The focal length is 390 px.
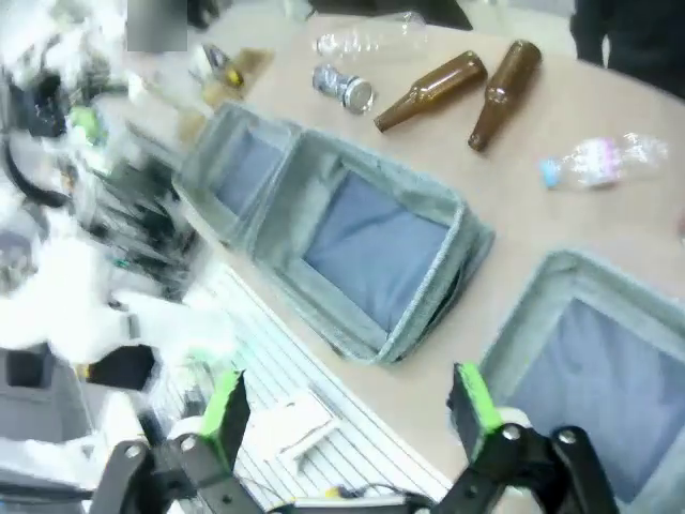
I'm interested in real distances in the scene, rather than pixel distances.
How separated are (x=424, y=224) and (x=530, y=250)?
0.495 feet

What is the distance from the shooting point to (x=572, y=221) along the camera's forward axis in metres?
0.411

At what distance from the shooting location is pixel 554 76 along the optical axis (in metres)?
0.467

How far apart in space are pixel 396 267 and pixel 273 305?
230 mm

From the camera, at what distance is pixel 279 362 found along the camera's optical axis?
76.8cm

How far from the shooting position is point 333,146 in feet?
1.716

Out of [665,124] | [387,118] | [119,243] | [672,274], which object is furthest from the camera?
[119,243]

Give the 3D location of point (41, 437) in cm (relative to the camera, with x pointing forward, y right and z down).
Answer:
(191.1, -211.0, 120.6)

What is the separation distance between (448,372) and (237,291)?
1.946ft

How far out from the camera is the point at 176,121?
6.683 ft

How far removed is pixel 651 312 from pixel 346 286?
40.5 cm

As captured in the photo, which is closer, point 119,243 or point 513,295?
point 513,295

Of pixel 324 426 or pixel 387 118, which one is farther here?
pixel 324 426

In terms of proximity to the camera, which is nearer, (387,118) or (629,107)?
(629,107)

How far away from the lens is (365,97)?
2.060 ft

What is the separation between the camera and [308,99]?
0.744 m

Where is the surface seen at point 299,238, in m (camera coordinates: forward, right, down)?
(0.617, -0.070, -0.043)

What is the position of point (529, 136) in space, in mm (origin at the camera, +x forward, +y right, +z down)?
(469, 255, -176)

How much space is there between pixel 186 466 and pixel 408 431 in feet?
1.379

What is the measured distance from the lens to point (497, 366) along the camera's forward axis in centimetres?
40.0

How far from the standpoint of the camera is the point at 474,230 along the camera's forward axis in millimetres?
417

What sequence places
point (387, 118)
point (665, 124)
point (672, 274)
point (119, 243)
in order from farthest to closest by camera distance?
1. point (119, 243)
2. point (387, 118)
3. point (665, 124)
4. point (672, 274)

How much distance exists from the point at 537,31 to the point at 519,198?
1590mm
